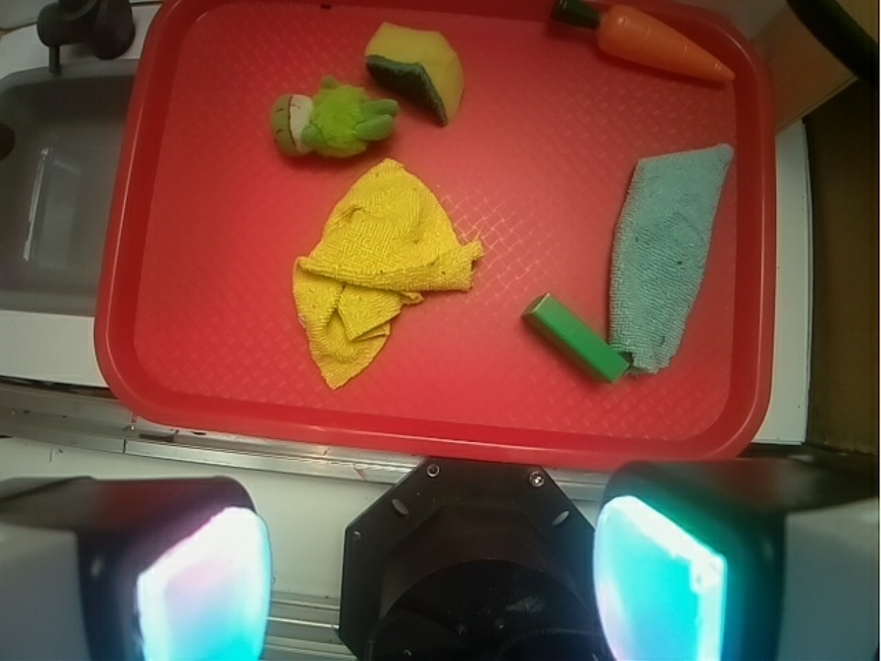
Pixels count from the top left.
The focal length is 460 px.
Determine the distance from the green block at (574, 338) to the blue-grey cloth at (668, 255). approx. 8.1 centimeters
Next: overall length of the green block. approx. 6.4 centimeters
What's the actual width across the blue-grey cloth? approx. 5.6 centimeters
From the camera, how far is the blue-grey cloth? approx. 26.7 centimeters
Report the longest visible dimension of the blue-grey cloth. approx. 14.0 centimeters
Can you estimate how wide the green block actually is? approx. 1.9 centimeters
